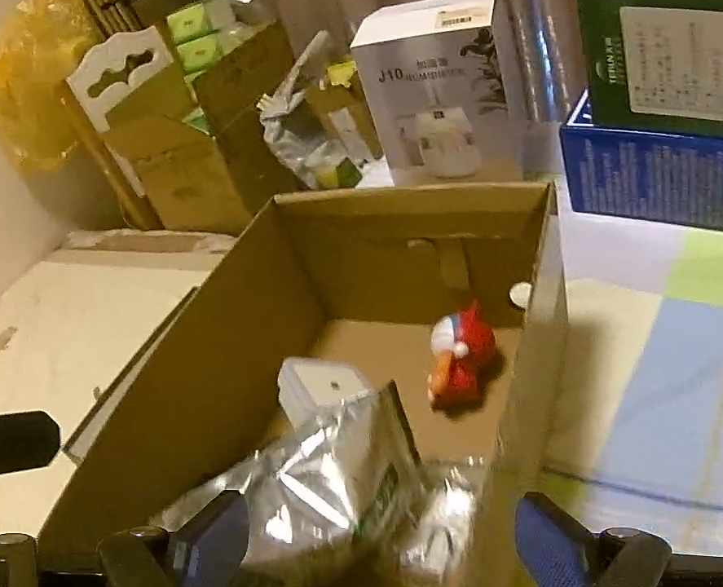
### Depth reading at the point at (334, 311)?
52.3 cm, roughly.

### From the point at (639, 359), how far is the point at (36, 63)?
Looks like 145.1 cm.

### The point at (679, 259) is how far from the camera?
The depth is 45.9 cm.

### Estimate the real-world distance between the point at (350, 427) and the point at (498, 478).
It comes to 11.0 cm.

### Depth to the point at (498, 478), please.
I'd say 23.8 cm.

